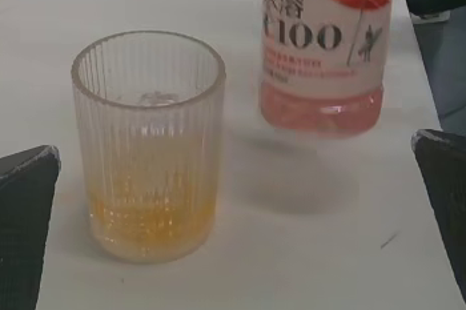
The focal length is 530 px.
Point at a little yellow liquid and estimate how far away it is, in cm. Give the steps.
Pixel: (148, 217)
Opposite edges: (89, 200), (215, 200)
Apparent size = 215 - 89 = 126 px
Real size ~ 6.1 cm
Depth = focal length * real size / apparent size = 530 * 6.1 / 126 = 25.7 cm
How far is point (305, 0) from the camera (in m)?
0.241
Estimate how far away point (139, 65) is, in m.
0.267
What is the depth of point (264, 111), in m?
0.285
